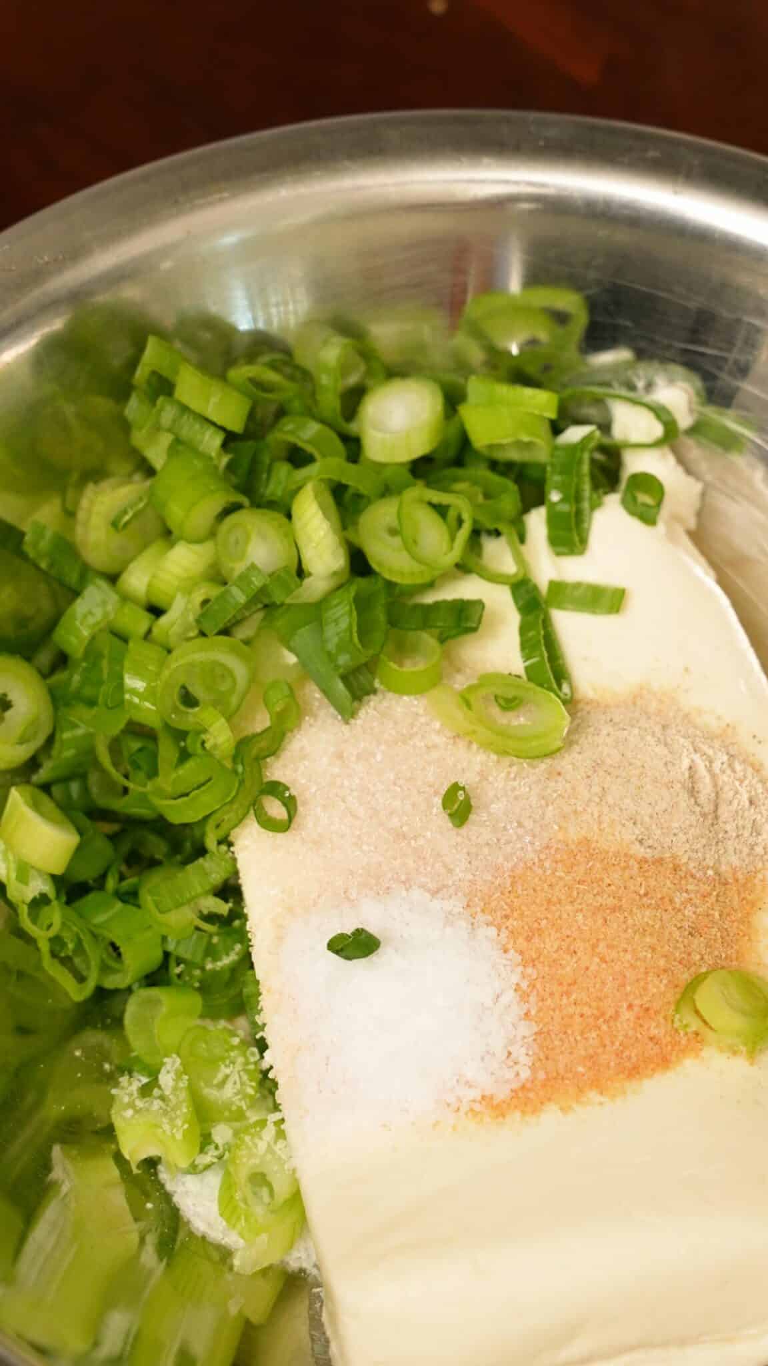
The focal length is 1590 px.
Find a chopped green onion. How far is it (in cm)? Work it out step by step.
Pixel: (261, 1192)
Edge pixels: (256, 1122), (268, 1261)
Size in the image = √((268 − 256)² + (1261 − 1122)²) = 140 px
Actual size ≈ 1.9 cm
Distance from the camera = focal length × actual size ÷ size in the image = 1590 × 1.9 ÷ 140 = 21.6 cm
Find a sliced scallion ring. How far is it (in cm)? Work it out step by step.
Pixel: (505, 702)
Edge pixels: (428, 698), (566, 730)
Size in the image = √((566 − 428)² + (730 − 698)²) = 142 px
Actual size ≈ 2.0 cm
Distance from the camera = focal length × actual size ÷ size in the image = 1590 × 2.0 ÷ 142 = 22.4 cm
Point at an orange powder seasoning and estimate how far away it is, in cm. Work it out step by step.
Pixel: (614, 960)
Edge pixels: (499, 1114), (682, 862)
Size in the image = √((682 − 499)² + (1114 − 862)²) = 311 px
Actual size ≈ 4.0 cm
Distance from the camera = focal length × actual size ÷ size in the image = 1590 × 4.0 ÷ 311 = 20.5 cm
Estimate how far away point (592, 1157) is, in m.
0.20
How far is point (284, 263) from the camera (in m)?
0.24
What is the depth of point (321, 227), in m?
0.23
